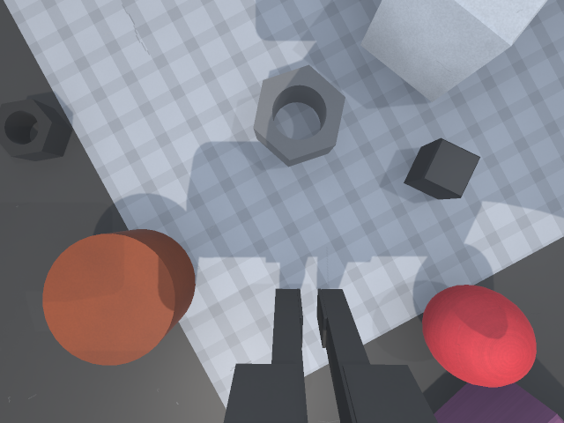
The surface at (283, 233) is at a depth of 14.9 centimetres.
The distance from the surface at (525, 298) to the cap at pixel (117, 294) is 20.3 centimetres.
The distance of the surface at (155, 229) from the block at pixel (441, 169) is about 14.4 centimetres.
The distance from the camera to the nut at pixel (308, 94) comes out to 13.6 centimetres.
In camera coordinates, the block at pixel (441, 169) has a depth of 12.9 centimetres.
